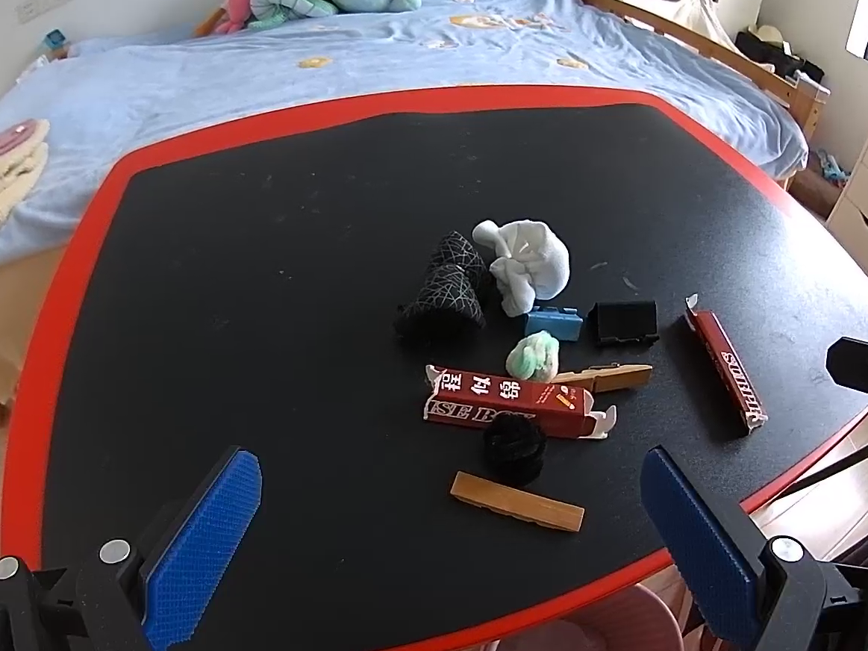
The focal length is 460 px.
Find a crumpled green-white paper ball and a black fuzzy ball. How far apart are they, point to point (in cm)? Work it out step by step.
Crumpled green-white paper ball: pixel (533, 357), depth ≈ 22.5 cm
Black fuzzy ball: pixel (514, 448), depth ≈ 19.5 cm
Difference in the image plane ≈ 4.0 cm
Depth difference = 22.5 - 19.5 = 3.0 cm
Total distance = √(difference in the image plane² + depth difference²) = √(4.0² + 3.0²) = 5.0 cm
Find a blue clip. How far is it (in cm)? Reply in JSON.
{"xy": [554, 321], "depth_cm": 25.0}
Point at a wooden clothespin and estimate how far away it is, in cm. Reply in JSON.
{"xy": [606, 377], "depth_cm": 22.7}
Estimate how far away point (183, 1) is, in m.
1.03
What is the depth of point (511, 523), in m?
0.19
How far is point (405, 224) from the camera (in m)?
0.32
